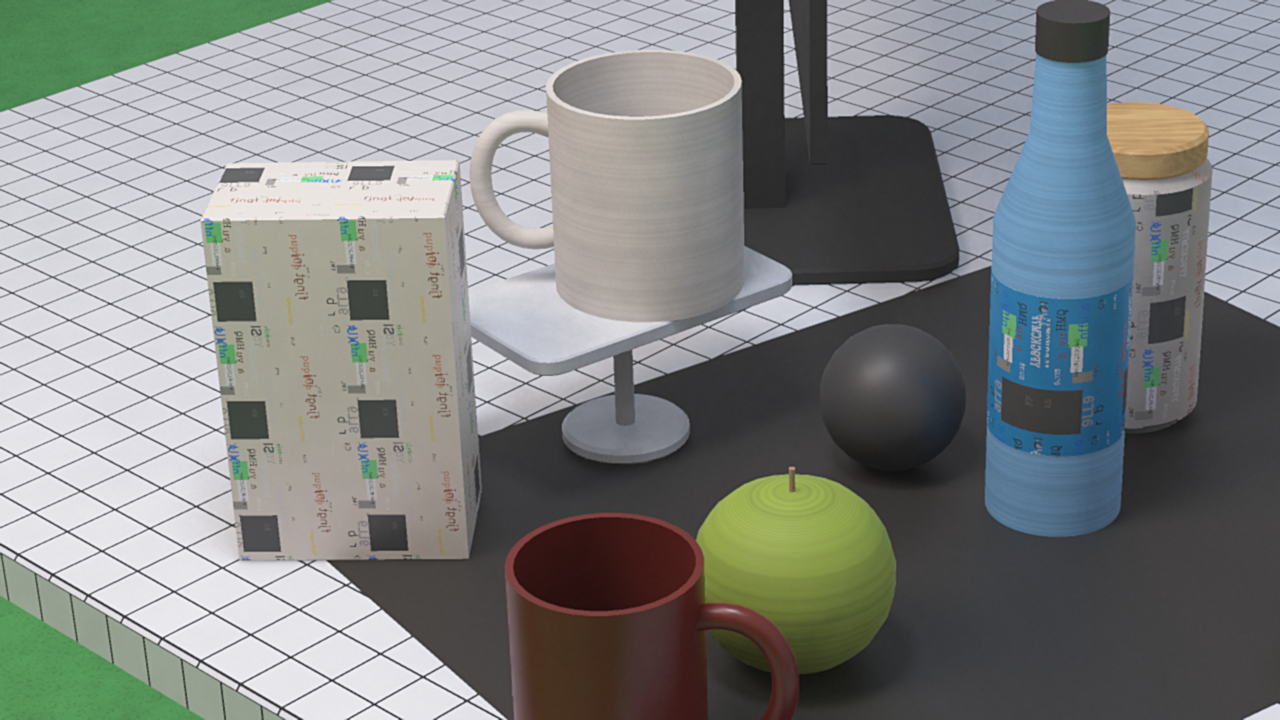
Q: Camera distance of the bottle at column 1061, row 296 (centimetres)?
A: 111.8 centimetres
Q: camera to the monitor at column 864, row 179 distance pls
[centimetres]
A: 151.2 centimetres
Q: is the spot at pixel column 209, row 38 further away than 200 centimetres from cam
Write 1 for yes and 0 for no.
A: 1
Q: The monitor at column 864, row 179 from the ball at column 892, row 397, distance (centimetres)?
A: 34.6 centimetres
